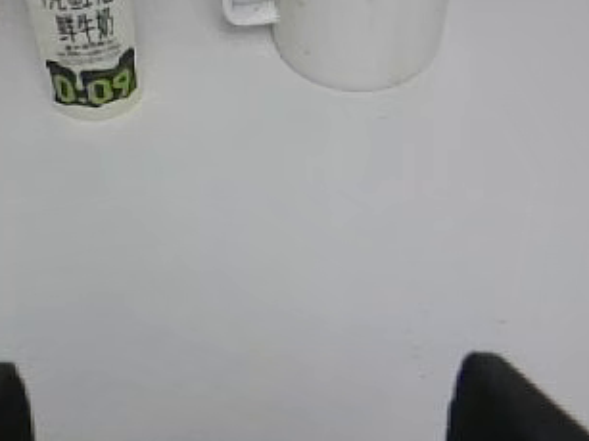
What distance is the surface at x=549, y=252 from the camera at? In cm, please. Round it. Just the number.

42

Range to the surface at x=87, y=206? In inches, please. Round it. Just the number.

17

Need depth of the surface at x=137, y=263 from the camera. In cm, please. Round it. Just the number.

41

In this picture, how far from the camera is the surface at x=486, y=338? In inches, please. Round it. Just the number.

16

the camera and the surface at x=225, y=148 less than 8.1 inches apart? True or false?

False

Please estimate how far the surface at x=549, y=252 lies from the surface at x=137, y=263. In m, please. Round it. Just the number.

0.18

